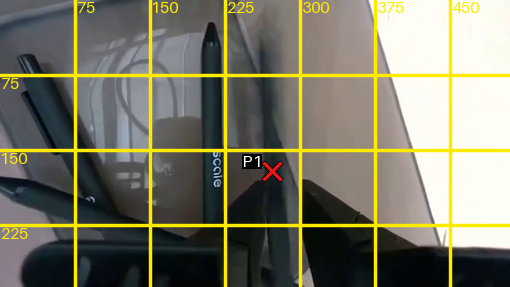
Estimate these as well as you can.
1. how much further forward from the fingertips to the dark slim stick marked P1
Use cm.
Approximately 3.8 cm.
